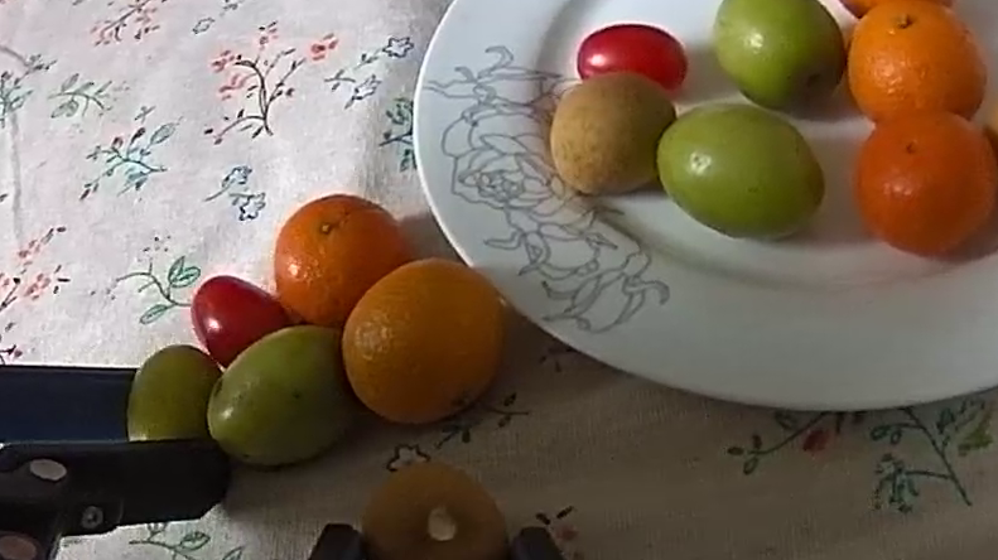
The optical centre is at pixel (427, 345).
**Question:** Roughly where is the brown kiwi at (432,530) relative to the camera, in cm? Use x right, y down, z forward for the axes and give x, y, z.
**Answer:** (0.0, 3.1, 14.3)

